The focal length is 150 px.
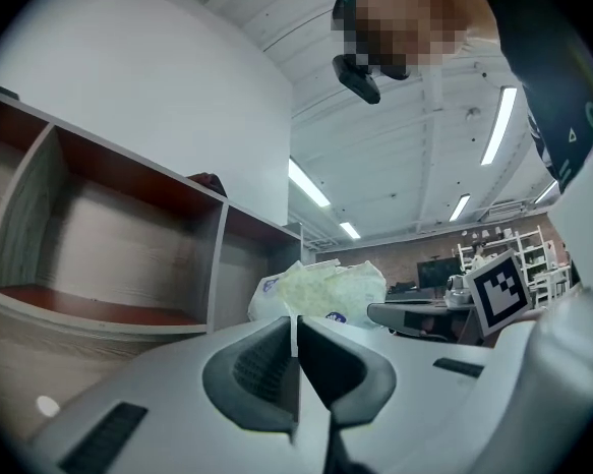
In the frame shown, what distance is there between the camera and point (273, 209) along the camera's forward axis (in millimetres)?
609

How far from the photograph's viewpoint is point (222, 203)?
0.872 feet

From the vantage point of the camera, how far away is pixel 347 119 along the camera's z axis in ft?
5.694

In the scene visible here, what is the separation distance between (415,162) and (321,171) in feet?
5.899

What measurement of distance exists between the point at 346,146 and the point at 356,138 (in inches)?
8.08

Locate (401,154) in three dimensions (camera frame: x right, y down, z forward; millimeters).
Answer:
(1801, -1447, 2184)

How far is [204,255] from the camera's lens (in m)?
0.248

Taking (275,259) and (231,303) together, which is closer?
(231,303)

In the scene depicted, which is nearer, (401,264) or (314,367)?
(314,367)

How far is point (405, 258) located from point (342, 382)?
5986 mm

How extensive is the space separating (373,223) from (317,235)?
1946 millimetres

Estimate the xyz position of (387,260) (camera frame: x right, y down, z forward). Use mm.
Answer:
(3223, 834, 4970)

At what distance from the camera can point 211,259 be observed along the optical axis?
0.759 feet

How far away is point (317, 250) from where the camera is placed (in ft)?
20.015

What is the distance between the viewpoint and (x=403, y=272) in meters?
4.572

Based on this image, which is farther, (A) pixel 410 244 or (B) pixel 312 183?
(A) pixel 410 244

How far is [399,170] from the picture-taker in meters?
2.543

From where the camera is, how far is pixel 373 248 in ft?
17.482

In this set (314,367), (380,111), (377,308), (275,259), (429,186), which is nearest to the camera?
(314,367)

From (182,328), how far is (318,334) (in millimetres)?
201

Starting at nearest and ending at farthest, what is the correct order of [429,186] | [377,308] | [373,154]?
1. [377,308]
2. [373,154]
3. [429,186]

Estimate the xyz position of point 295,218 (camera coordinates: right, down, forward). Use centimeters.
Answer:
(-2.8, -53.5, 431.6)

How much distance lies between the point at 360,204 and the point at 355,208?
0.180m
